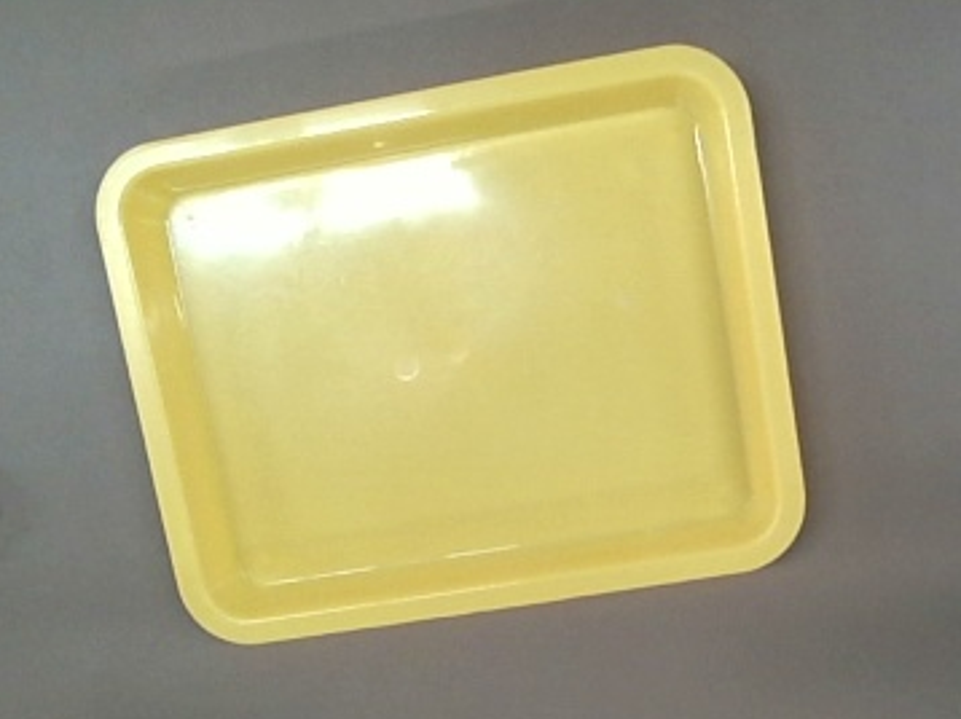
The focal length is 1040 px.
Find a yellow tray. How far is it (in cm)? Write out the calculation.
Position in the image: (452, 334)
Opposite edges: (136, 403), (775, 297)
Apparent size = sqrt((775 - 136)^2 + (403 - 297)^2) = 648 px
True size ≈ 33.4 cm
Depth = focal length * true size / apparent size = 1040 * 33.4 / 648 = 53.6 cm
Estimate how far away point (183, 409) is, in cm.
55.4
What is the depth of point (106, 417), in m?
0.571
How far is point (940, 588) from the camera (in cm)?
55.7
